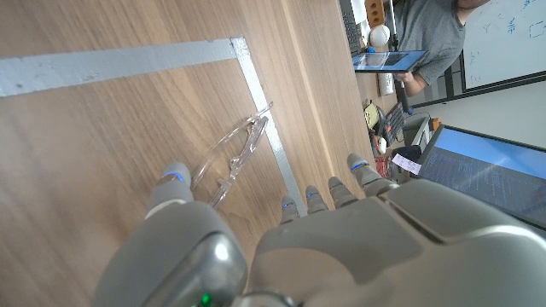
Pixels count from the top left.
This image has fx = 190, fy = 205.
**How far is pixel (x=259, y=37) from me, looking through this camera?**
I'd say 228 mm.

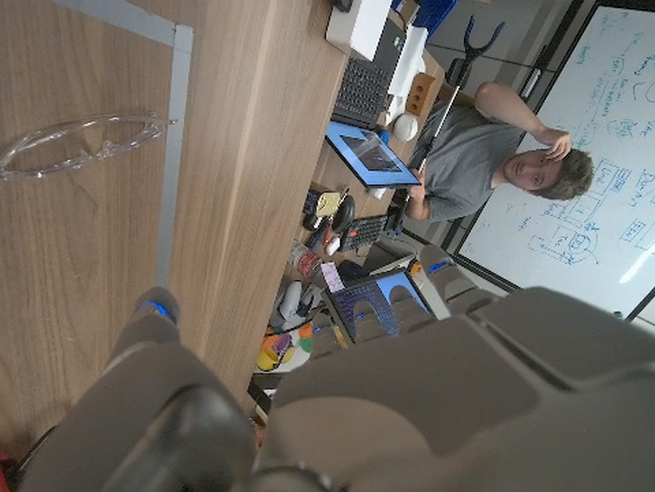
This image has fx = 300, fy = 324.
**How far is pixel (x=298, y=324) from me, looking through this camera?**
I'd say 909 mm.

